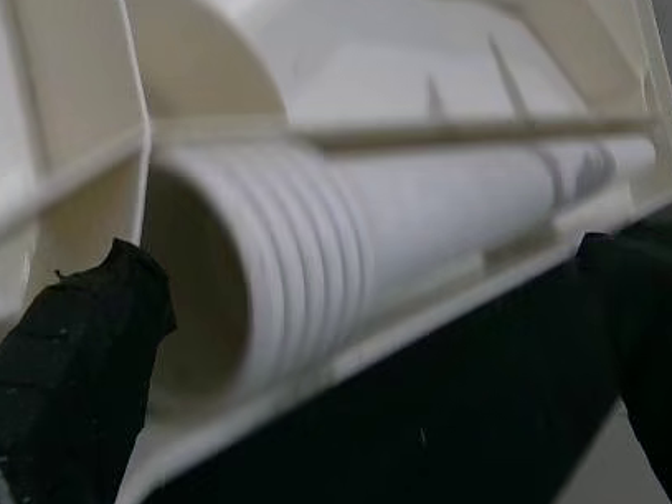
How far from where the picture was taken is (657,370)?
0.271ft

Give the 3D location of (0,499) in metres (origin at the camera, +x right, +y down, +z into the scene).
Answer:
(-0.029, 0.021, 0.059)

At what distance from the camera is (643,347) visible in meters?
0.09

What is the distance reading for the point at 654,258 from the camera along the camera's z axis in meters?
0.09

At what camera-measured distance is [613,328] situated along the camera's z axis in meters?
0.10

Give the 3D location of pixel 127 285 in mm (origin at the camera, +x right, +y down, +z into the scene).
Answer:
(-26, 4, 85)

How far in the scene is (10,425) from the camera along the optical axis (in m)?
0.06

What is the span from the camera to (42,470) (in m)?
0.06

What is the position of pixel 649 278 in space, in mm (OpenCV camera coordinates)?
(40, 3, 85)

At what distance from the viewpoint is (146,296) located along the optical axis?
9.0 cm

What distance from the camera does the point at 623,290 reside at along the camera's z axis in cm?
9.1

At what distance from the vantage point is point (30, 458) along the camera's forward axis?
61 millimetres
